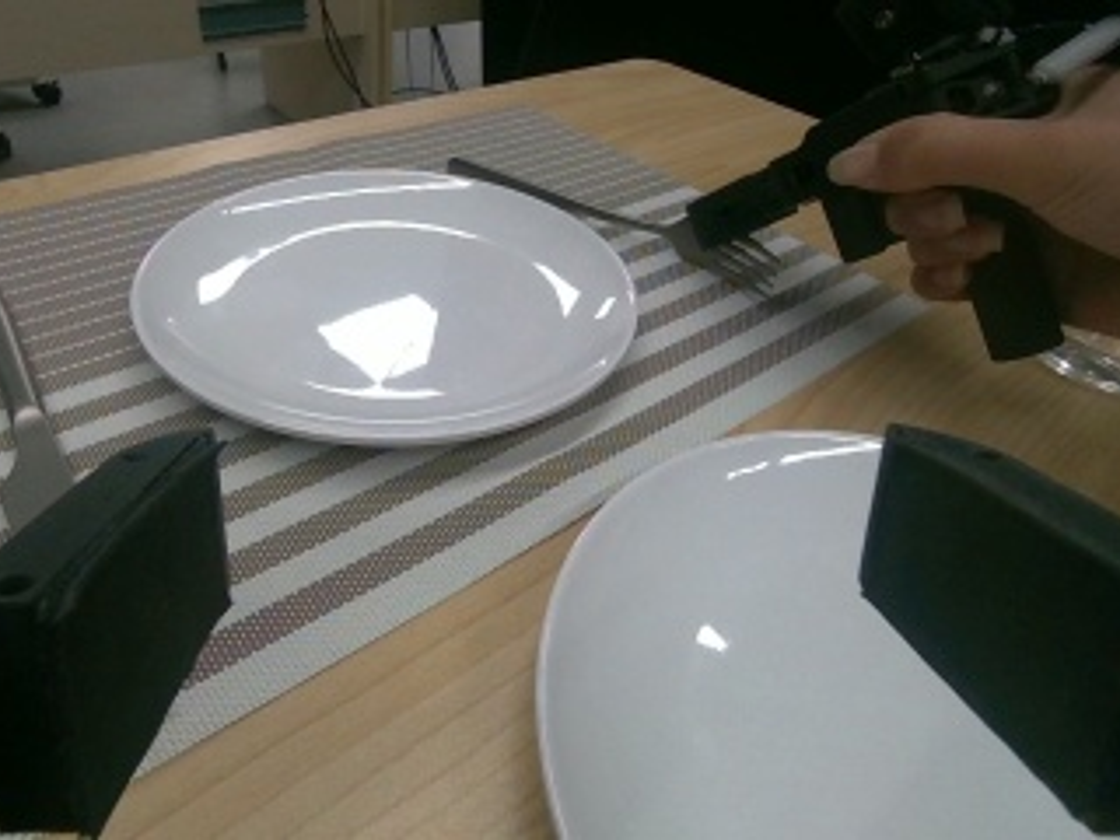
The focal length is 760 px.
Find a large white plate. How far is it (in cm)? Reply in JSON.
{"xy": [383, 306], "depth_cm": 31.9}
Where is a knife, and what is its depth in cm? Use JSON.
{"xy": [43, 477], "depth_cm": 23.3}
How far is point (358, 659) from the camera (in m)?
0.200
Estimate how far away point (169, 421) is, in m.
0.263
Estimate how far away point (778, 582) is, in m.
0.223
